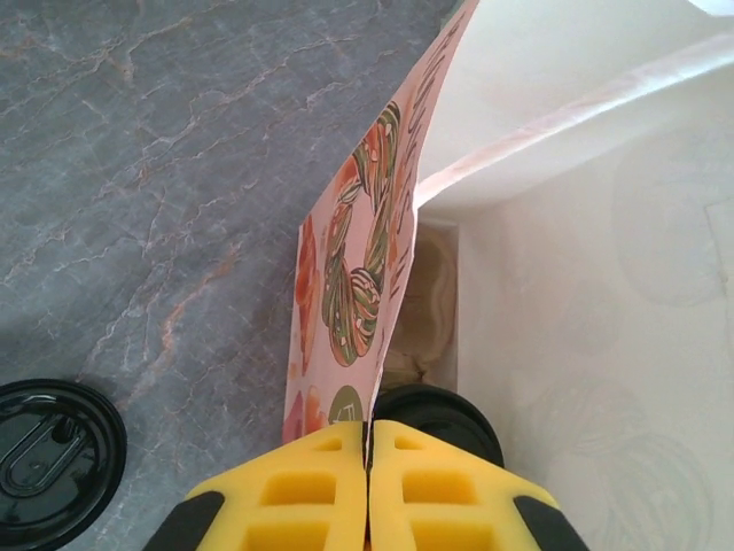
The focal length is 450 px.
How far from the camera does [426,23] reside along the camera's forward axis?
0.429 metres

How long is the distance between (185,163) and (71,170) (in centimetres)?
7.5

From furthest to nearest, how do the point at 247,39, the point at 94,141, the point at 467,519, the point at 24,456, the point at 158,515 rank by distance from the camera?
the point at 247,39
the point at 94,141
the point at 158,515
the point at 24,456
the point at 467,519

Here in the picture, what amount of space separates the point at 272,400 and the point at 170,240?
136mm

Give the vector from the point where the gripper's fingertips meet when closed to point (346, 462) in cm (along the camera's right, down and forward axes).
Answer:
(-0.4, -0.5, -2.0)

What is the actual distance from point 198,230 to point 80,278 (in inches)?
3.27

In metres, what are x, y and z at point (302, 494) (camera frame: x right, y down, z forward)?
(-0.010, 0.035, 0.073)

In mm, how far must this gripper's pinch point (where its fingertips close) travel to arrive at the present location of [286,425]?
223

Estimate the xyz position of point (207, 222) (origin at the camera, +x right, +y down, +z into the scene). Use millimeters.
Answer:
(-114, -40, 332)

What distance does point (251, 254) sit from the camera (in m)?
0.338

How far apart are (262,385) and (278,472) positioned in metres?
0.263

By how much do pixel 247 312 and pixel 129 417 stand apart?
4.01 inches

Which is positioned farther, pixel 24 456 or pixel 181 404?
pixel 181 404

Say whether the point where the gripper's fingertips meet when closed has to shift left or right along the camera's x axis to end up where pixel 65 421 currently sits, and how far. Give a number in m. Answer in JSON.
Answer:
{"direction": "left", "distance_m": 0.171}

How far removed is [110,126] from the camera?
324 millimetres

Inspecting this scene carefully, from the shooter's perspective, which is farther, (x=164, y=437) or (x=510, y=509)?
(x=164, y=437)

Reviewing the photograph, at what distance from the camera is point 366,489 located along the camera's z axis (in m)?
0.066

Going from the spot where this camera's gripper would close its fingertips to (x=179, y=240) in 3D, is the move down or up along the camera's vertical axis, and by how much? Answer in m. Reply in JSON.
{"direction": "up", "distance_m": 0.061}

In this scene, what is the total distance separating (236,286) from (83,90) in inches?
7.06

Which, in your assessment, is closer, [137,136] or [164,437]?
[164,437]

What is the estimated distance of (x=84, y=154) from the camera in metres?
0.315

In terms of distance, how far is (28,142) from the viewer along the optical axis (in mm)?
305

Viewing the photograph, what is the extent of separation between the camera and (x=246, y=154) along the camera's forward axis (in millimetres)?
351

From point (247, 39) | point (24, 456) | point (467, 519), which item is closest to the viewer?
point (467, 519)

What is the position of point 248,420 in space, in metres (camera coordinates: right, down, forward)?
(-0.080, 0.101, 0.316)

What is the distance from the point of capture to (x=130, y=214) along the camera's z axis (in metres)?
0.317

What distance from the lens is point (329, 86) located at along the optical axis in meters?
0.384
